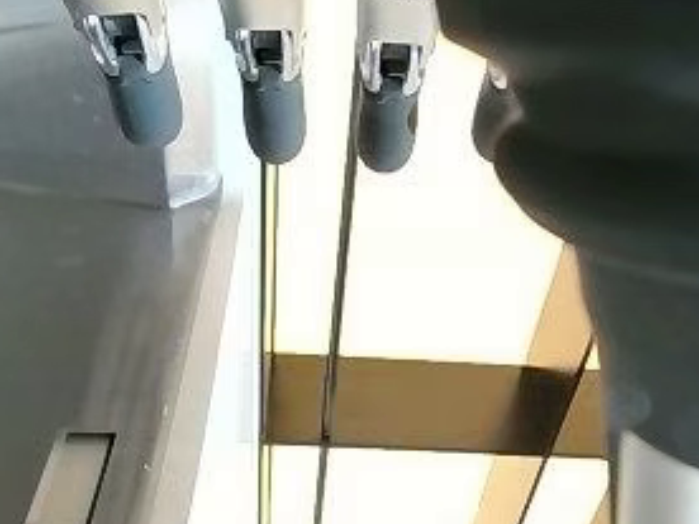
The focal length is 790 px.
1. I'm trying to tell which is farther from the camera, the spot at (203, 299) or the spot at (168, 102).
spot at (203, 299)
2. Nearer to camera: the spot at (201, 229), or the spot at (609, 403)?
spot at (609, 403)
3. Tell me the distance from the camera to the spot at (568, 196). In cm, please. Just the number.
6.5
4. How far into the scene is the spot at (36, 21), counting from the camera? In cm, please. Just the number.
43.7
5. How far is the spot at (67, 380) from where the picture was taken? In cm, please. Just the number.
35.8
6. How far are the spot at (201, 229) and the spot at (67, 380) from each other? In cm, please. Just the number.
13.5
